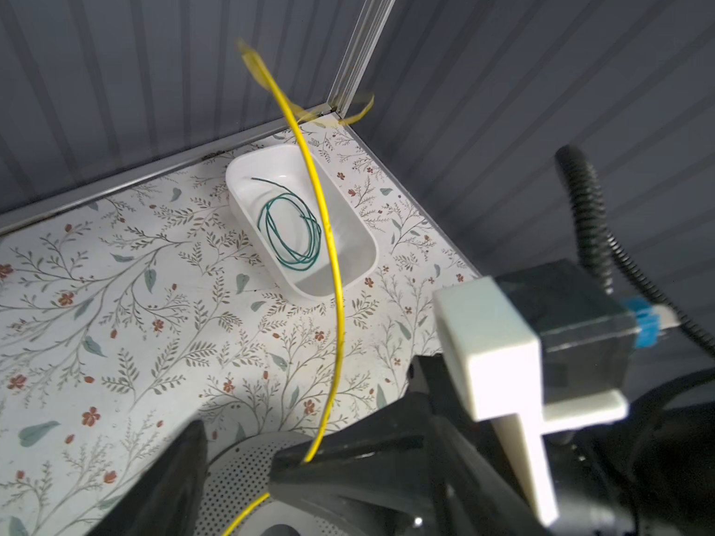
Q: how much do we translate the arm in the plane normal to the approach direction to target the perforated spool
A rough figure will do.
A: 7cm to the left, 22cm down.
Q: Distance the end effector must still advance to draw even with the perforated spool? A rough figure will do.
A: 12cm.
